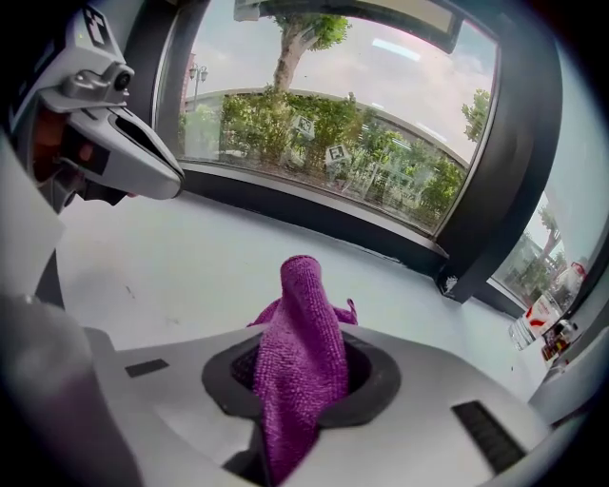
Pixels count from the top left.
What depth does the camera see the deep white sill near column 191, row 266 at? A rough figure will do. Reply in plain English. Maybe 13 centimetres.
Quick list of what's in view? A cloth in the gripper, another robot arm, a white surface, dark-framed windows, some bottles at the right, and plants and a tree outside.
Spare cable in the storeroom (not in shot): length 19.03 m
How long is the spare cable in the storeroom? The spare cable is 19.03 m long.
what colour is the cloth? Purple
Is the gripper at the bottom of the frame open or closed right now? It looks closed, or nearly so, on the item it's holding.
